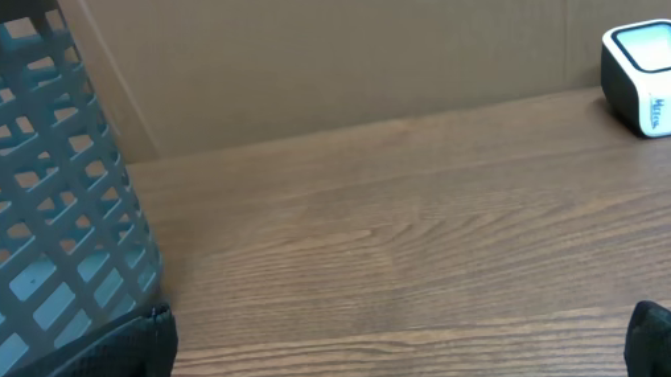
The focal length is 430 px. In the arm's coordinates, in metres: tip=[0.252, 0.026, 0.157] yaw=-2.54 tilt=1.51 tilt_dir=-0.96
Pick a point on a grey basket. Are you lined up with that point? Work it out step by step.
Grey basket: pixel (65, 257)
Where the gripper would land if lowered straight down: below the image
Error right in the image ≈ -0.214 m
Error up in the image ≈ 0.132 m
Image right, in the arm's axes = (cos(yaw), sin(yaw)) = (cos(-2.54), sin(-2.54)) = (-0.824, -0.566)
Image up, in the arm's axes = (-sin(yaw), cos(yaw)) = (0.566, -0.824)
Move = error right × image right + error up × image up = -0.214 × (-0.824, -0.566) + 0.132 × (0.566, -0.824) = (0.251, 0.012) m
Goal = tip + move = (0.252, 0.026) + (0.251, 0.012) = (0.503, 0.038) m
Distance to move = √(0.251² + 0.012²) = 0.251 m
Lined up (within 0.02 m)? 0.251 ≥ 0.02, so no
